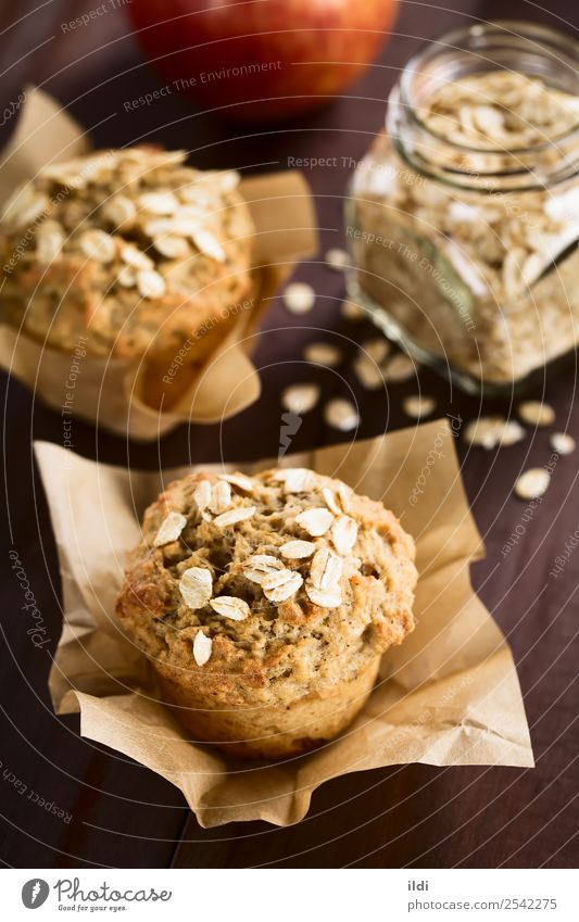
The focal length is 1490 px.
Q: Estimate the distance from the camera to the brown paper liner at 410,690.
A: Roughly 38.1 centimetres
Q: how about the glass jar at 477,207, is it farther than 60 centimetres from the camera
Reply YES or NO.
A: NO
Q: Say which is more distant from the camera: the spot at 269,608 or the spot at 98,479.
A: The spot at 98,479
